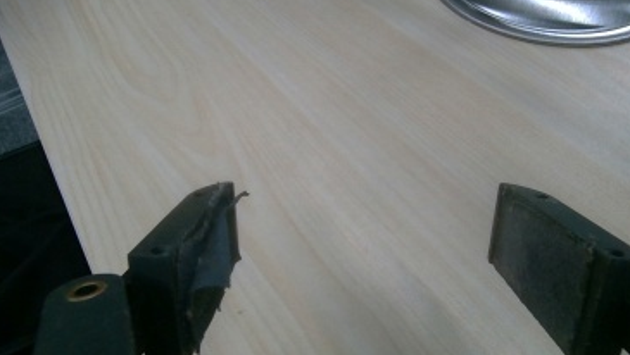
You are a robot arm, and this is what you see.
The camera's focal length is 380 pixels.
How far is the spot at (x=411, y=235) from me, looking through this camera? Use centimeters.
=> 15.0 centimeters
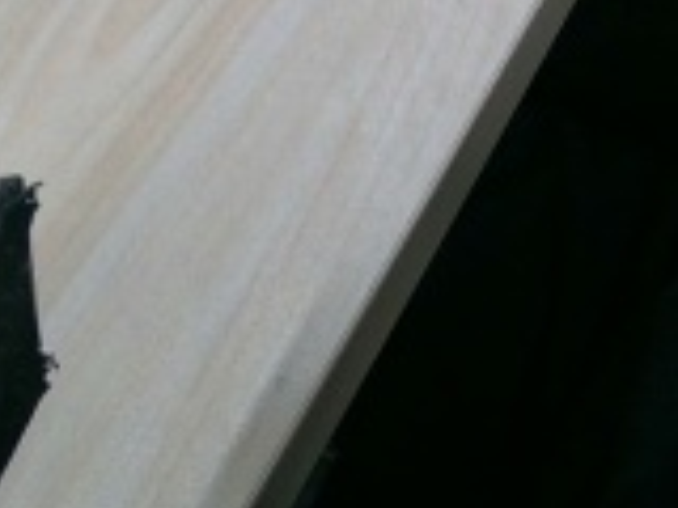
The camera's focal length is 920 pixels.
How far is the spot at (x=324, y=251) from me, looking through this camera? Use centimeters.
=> 13.3 centimeters
